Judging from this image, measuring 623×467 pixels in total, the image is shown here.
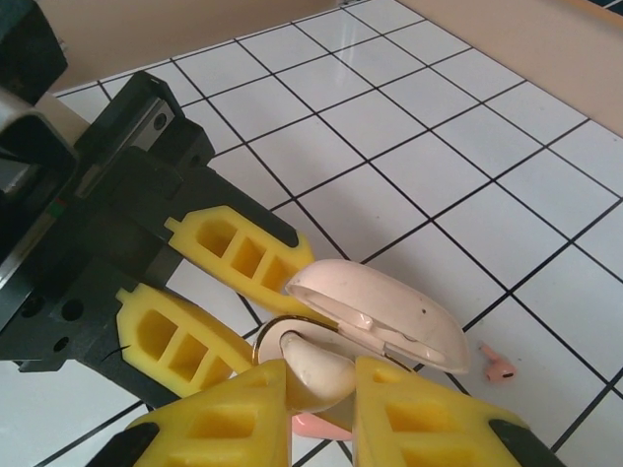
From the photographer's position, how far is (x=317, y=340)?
10.7cm

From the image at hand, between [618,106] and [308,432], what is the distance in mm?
524

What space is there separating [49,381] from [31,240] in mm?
242

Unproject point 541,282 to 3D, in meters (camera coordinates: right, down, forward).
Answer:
(0.214, 0.045, 0.359)

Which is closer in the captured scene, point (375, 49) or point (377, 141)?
point (377, 141)

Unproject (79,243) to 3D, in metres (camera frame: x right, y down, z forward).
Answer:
(-0.066, 0.003, 0.109)

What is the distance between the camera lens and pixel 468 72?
1.824ft

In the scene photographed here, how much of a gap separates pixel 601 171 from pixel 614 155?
41mm

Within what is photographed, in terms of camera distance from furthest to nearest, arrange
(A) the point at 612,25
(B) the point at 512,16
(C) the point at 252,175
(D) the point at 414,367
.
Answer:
(B) the point at 512,16, (A) the point at 612,25, (C) the point at 252,175, (D) the point at 414,367

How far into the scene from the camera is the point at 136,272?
121 millimetres

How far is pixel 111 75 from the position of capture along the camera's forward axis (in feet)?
1.69

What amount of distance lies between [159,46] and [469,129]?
45.8 cm

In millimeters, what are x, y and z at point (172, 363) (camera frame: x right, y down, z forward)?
(-39, 36, 109)

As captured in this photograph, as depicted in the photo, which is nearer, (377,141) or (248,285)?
(248,285)

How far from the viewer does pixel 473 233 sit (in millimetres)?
389

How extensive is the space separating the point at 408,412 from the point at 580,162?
19.82 inches

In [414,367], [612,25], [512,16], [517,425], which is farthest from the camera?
[512,16]

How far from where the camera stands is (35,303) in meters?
0.11

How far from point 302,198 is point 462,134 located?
0.22 meters

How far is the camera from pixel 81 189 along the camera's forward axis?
0.11 metres

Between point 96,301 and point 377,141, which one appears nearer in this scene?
point 96,301

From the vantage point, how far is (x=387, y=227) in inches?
15.28

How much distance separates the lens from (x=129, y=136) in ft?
0.40
